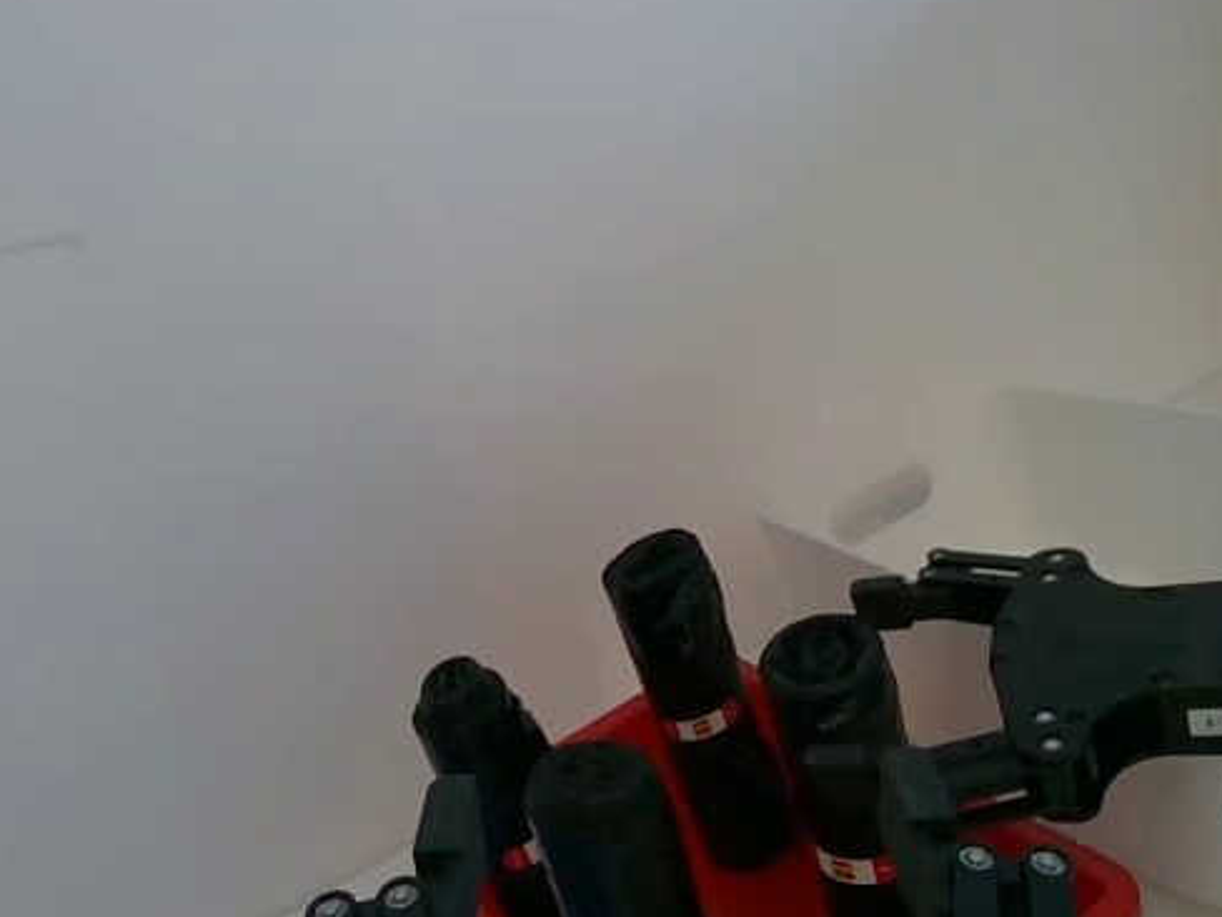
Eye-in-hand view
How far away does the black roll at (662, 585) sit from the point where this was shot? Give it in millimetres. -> Roughly 390 mm.
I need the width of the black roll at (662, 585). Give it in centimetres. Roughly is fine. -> My estimate is 4 cm.
